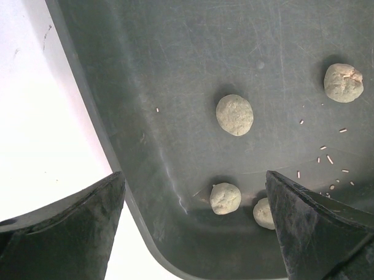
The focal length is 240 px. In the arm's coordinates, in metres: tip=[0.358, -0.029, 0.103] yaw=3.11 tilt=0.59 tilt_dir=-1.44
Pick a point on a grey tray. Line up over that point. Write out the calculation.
Grey tray: at (184, 62)
Going straight down, the gripper lands at: (205, 141)
Offset right in the image ≈ -0.018 m
Offset up in the image ≈ 0.072 m
Image right, in the arm's axes = (cos(yaw), sin(yaw)) = (cos(3.11), sin(3.11)) = (-1.000, 0.032)
Image up, in the arm's axes = (-sin(yaw), cos(yaw)) = (-0.032, -1.000)
Move = offset right × image right + offset up × image up = -0.018 × (-1.000, 0.032) + 0.072 × (-0.032, -1.000) = (0.016, -0.073) m
New position = tip + move = (0.358, -0.029) + (0.016, -0.073) = (0.374, -0.102) m
Distance to move = √(0.016² + (-0.073)²) = 0.075 m
Lined up before moving (within 0.02 m)? 0.075 ≥ 0.02, so no
